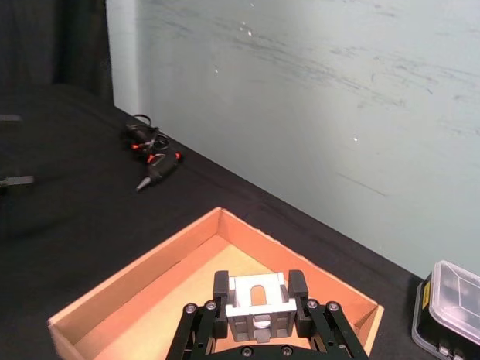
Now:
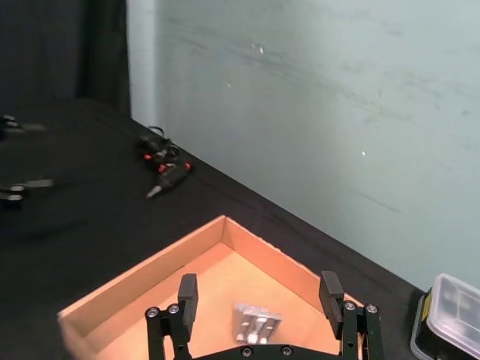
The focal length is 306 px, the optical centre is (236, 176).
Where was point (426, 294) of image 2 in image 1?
[424, 281]
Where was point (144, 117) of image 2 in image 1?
[128, 104]
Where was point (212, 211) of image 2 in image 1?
[205, 203]
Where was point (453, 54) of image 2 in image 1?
[447, 37]
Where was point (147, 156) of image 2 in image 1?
[134, 146]
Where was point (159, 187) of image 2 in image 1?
[149, 179]
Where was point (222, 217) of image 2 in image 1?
[218, 209]
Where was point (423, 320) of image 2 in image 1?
[425, 308]
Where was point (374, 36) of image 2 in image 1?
[367, 19]
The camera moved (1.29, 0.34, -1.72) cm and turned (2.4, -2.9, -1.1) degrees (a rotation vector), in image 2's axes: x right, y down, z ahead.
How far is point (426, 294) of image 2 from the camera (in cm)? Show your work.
Match in image 1: (424, 281)
Lens distortion: small
With the camera's turn undone = (424, 281) rotated by (-2.4, 2.9, 1.1) degrees = (447, 303)
Parallax in x = 447 - 426 = 21 px
Pixels from centre = 447 - 236 = 211 px
Depth = (focal length * move right - pixels from centre * move ahead) / parallax = (306 * 1.29 - 211 * (-1.72)) / 21 = (394.74 - (-362.92)) / 21 = 757.66 / 21 = 36.1 cm
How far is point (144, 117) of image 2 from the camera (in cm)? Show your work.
Match in image 1: (128, 104)
Lens distortion: small
With the camera's turn undone = (128, 104) rotated by (-2.4, 2.9, 1.1) degrees = (147, 117)
Parallax in x = 147 - 144 = 3 px, too small to triangulate
Depth by eye ≈ 110.3 cm
